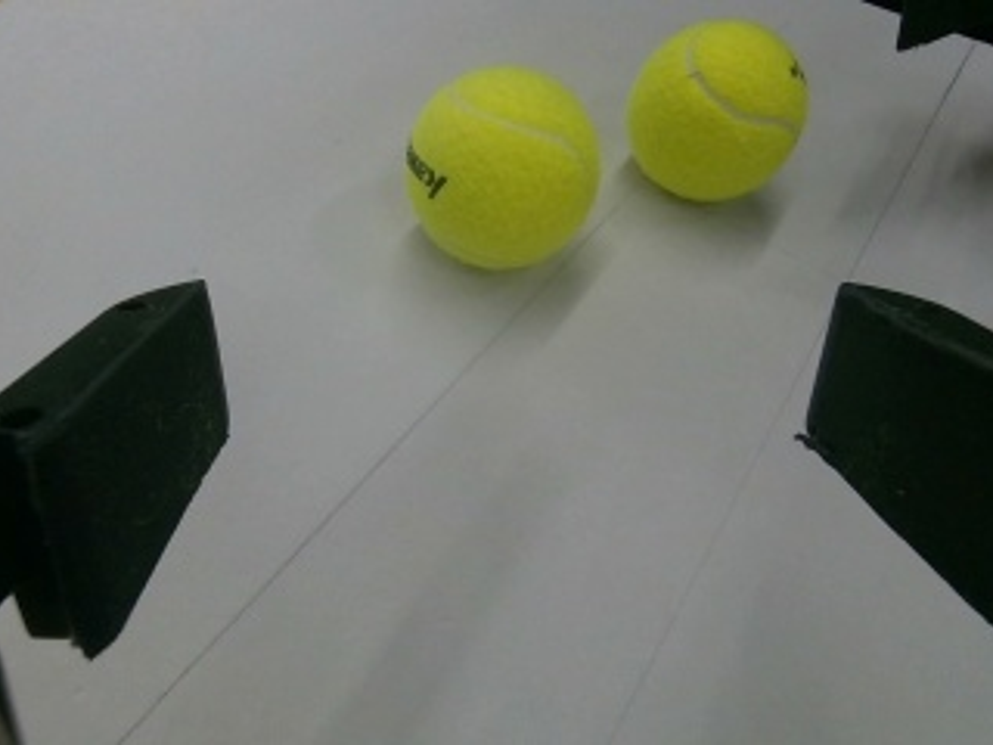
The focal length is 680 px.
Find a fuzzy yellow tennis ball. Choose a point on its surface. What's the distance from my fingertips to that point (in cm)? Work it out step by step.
Where the fingertips would meet: pixel (503, 343), depth ≈ 10.8 cm
Fuzzy yellow tennis ball: pixel (504, 141), depth ≈ 20.1 cm
Ahead = object depth - fingertip depth = 20.1 - 10.8 = 9.3 cm
Right of the fingertips ≈ 0.4 cm
Down from the fingertips ≈ -6.4 cm
Straight-line distance = sqrt(ahead^2 + right^2 + down^2) = sqrt(9.3^2 + 0.4^2 + (-6.4)^2) = 11.3 cm
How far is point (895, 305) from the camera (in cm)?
8.3
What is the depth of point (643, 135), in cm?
25.8
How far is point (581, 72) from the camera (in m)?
0.335
